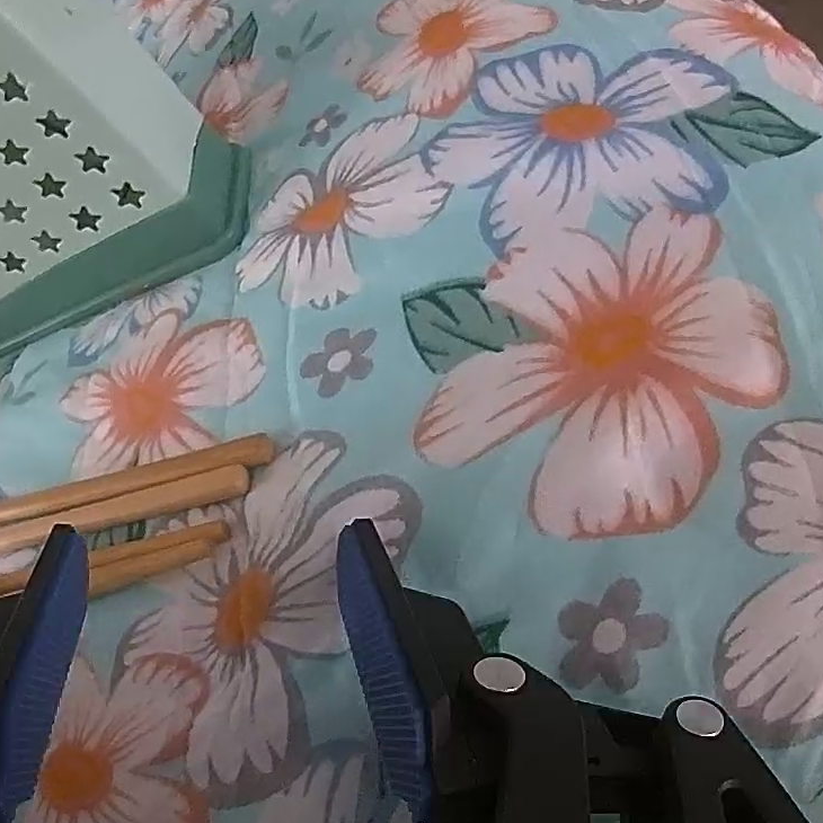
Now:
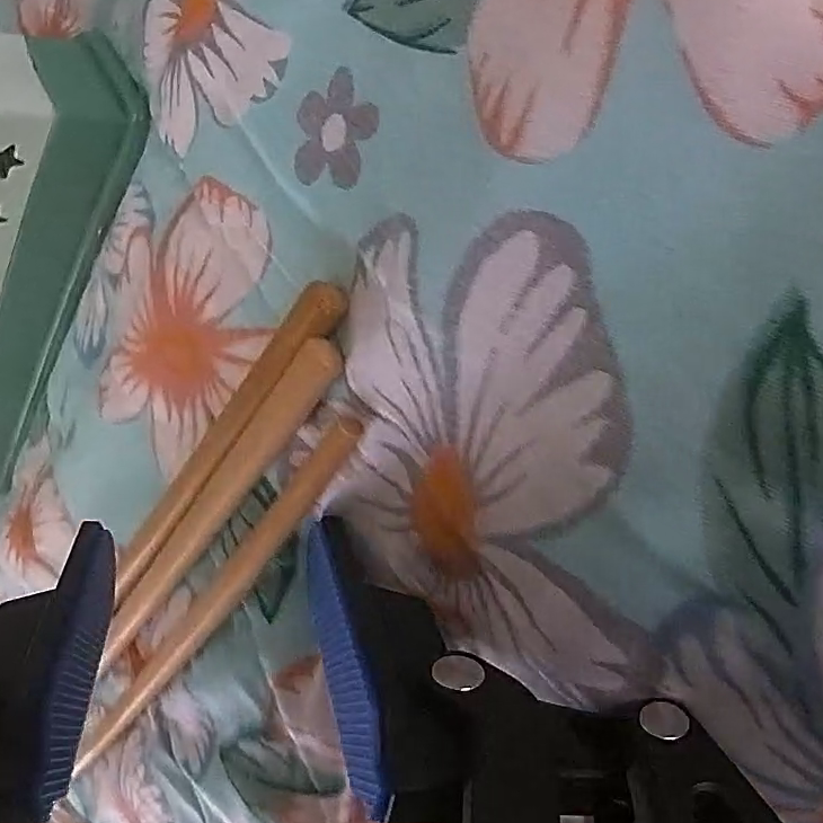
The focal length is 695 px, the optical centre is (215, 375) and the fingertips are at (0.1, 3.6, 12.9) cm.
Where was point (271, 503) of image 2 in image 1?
[134, 540]
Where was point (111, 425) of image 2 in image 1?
[61, 415]
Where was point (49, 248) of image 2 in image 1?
[103, 268]
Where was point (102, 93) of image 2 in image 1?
[221, 200]
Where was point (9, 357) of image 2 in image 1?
[13, 311]
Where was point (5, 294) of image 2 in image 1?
[51, 272]
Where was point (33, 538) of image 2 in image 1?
out of view
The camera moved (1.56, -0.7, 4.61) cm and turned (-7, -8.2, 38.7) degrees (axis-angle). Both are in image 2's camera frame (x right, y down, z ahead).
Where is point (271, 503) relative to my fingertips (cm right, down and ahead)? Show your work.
In image 1: (134, 540)
Lens distortion: small
Corrected for the turn = (134, 540) rotated by (7, 8.2, -38.7) degrees = (319, 441)
Shift in y = 441 - 503 = -62 px
Pixels from centre = 441 - 375 = 66 px
Depth = (focal length * move down - pixels from centre * move ahead) / shift = (695 * (-0.7) - 66 * 4.61) / (-62) = (-486.5 - 304.26) / (-62) = -790.76 / (-62) = 12.8 cm
Right of the camera = (x - centre x) * depth / focal length = (271 - 215) * 12.8 / 695 = 1.0 cm
Down from the camera = (y - centre y) * depth / focal length = (503 - 375) * 12.8 / 695 = 2.4 cm
Offset = (right, down, depth) - fingertips = (1.0, 2.4, 12.8) - (0.1, 3.6, 12.9) = (0.9, -1.2, -0.1) cm
Would closing now pinch that exact spot? maybe
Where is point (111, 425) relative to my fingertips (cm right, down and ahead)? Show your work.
In image 1: (61, 415)
Lens distortion: small
Corrected for the turn = (61, 415) rotated by (7, 8.2, -38.7) degrees = (186, 390)
Shift in x = 186 - 111 = 75 px
Pixels from centre = 186 - 215 = -29 px
Depth = (focal length * move right - pixels from centre * move ahead) / shift = (695 * 1.56 - (-29) * 4.61) / 75 = (1084.2 - (-133.69)) / 75 = 1217.89 / 75 = 16.2 cm
Right of the camera = (x - centre x) * depth / focal length = (111 - 215) * 16.2 / 695 = -2.4 cm
Down from the camera = (y - centre y) * depth / focal length = (425 - 375) * 16.2 / 695 = 1.2 cm
Offset = (right, down, depth) - fingertips = (-2.4, 1.2, 16.2) - (0.1, 3.6, 12.9) = (-2.5, -2.4, 3.3) cm
Would closing now pinch that exact spot? no
